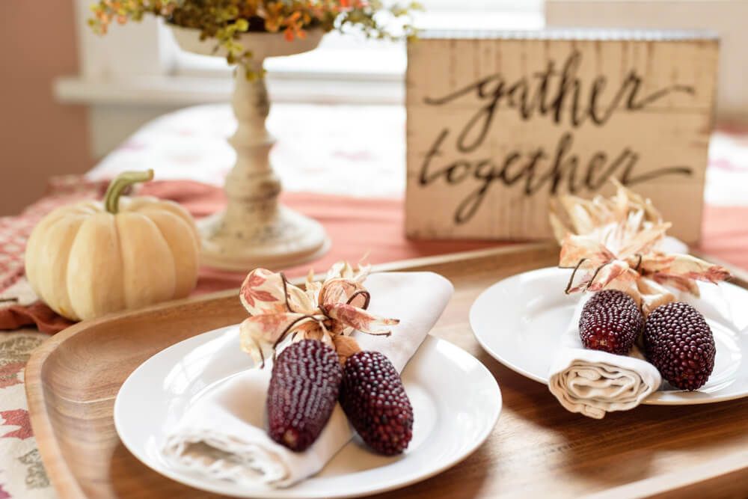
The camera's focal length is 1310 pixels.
Operator: Can you tell how far the white pumpkin is from the camera, in centimetres?
Robot: approximately 89.9cm
Operator: Which one is less deep in the scene, the wooden sign seen at (x=553, y=126) or the cream napkin roll seen at (x=243, y=398)?
Robot: the cream napkin roll
Operator: What's the distance to the spot at (x=597, y=181) from the camera position, in centimetres?
Robot: approximately 106.0cm
Operator: Please tell me the depth of the white cake stand as seen from the camera. Give it in centimetres.
Robot: approximately 102.8cm
Operator: Depth comparison between the spot at (x=253, y=213) and the spot at (x=747, y=357): which is farther?
Robot: the spot at (x=253, y=213)
Operator: From this vantage point, how far off is the spot at (x=637, y=176), in centimetres?
Robot: approximately 105.9cm
Operator: Length of the straight line joining the white pumpkin seen at (x=112, y=253) and the wooden sign seen at (x=553, y=126), in centimetres?
Robot: approximately 37.1cm
